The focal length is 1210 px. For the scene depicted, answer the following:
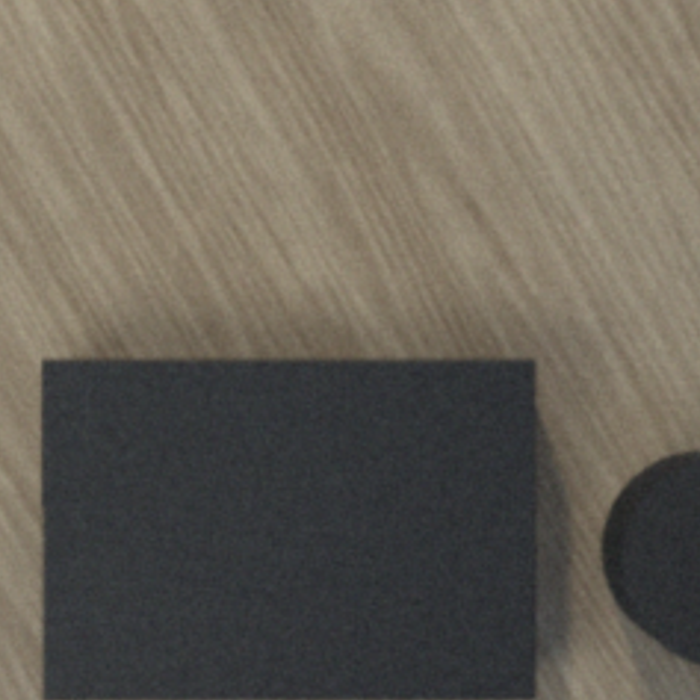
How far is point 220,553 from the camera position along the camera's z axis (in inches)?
9.31

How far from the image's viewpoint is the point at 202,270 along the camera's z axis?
0.854 ft

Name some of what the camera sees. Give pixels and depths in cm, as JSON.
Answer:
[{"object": "box", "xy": [287, 527], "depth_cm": 23.7}]

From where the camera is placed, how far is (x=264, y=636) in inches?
9.28

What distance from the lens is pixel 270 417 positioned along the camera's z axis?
23.8cm

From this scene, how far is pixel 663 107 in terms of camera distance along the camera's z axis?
261 millimetres

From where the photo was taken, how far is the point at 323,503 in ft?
0.777

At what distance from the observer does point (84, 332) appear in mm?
260
